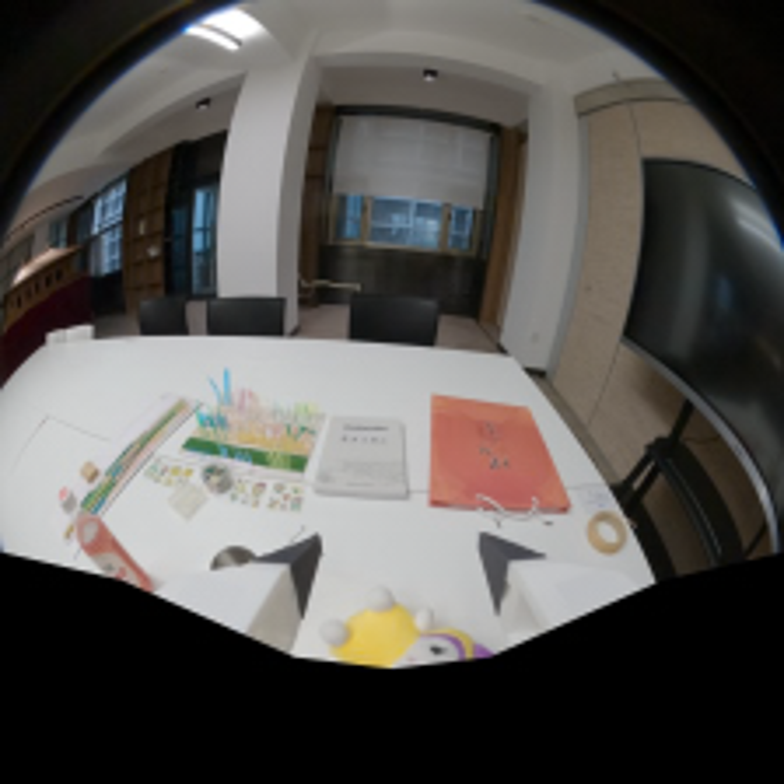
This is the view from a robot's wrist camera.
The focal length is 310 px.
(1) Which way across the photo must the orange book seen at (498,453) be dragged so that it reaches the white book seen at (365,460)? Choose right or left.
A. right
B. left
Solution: B
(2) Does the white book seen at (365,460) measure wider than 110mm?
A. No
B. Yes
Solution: B
